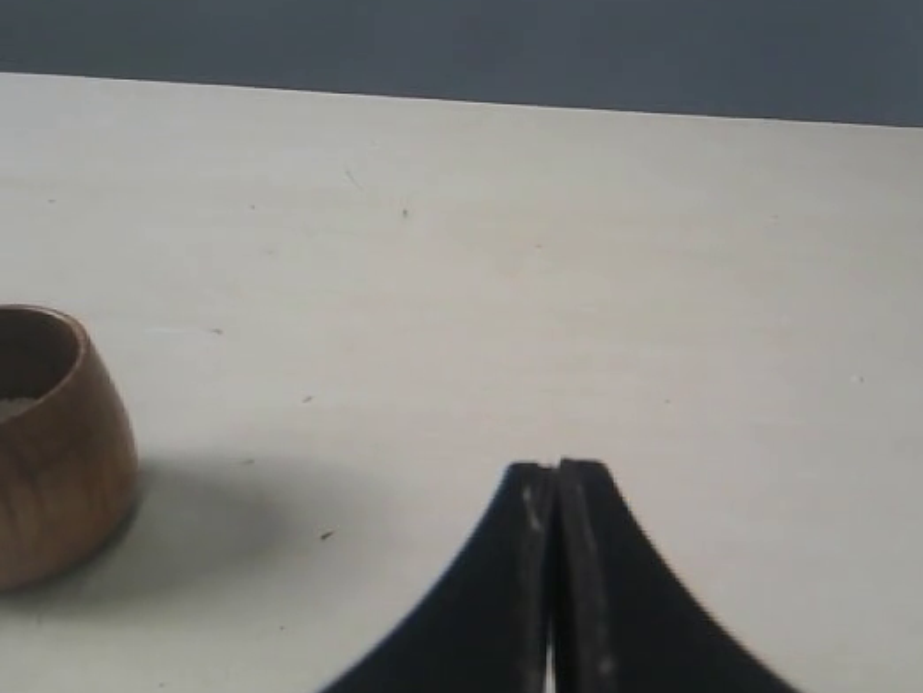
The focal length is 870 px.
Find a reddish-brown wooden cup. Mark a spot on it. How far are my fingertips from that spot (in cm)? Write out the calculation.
Where the fingertips would meet: at (559, 522), depth ≈ 12.0 cm
Reddish-brown wooden cup: at (55, 444), depth ≈ 27.1 cm
Ahead = object depth − fingertip depth = 27.1 − 12.0 = 15.1 cm
Right of the fingertips ≈ -15.6 cm
Down from the fingertips ≈ 1.5 cm
Distance = √(ahead² + right² + down²) = √(15.1² + (-15.6)² + 1.5²) = 21.8 cm
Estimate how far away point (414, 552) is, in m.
0.321
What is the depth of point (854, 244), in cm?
52.8
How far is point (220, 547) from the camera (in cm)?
31.8
